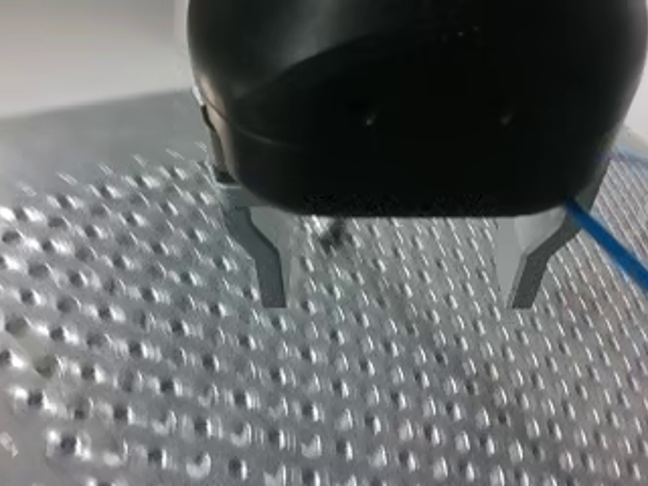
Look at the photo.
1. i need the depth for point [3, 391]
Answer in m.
around 0.211m
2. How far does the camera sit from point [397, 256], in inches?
around 13.7in
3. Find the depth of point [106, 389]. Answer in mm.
around 226mm
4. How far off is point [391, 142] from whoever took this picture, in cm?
around 8.2cm
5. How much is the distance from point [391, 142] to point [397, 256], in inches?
around 10.6in
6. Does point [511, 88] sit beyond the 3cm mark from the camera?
yes
